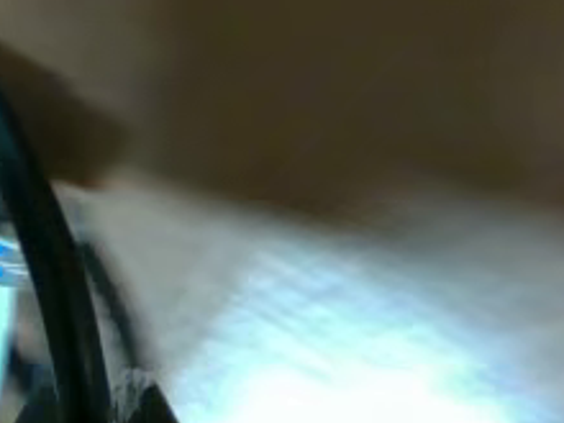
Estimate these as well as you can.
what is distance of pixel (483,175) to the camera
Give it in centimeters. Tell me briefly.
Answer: Estimated at 13.2 centimetres.
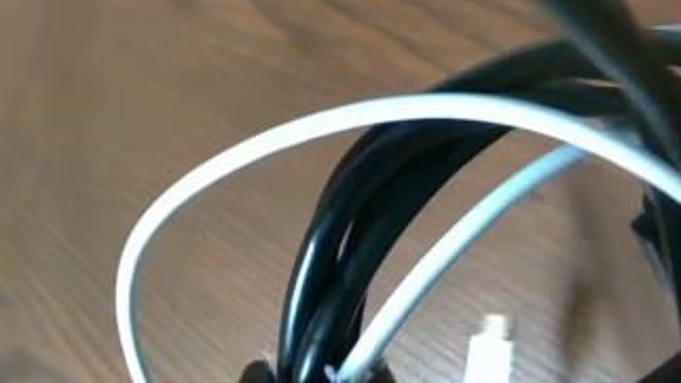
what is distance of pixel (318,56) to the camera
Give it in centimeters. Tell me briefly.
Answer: Estimated at 28.4 centimetres.
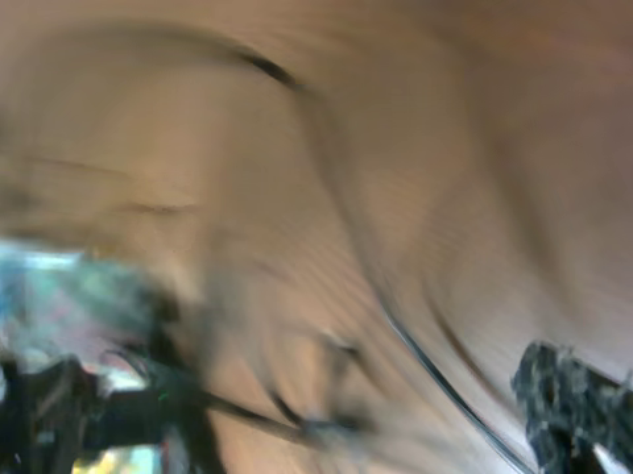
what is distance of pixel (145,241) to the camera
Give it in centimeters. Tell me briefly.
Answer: Estimated at 81.4 centimetres.
